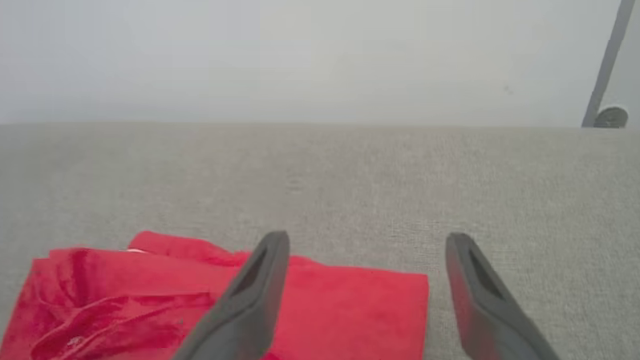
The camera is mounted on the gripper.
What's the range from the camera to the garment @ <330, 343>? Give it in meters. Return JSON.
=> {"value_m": 0.187}
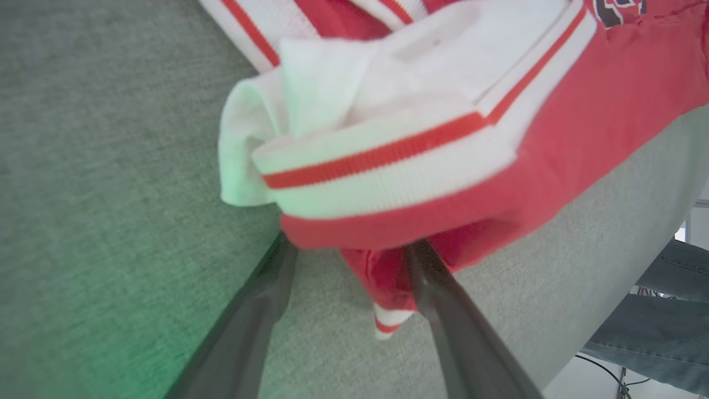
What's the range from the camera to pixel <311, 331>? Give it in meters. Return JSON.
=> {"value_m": 0.098}
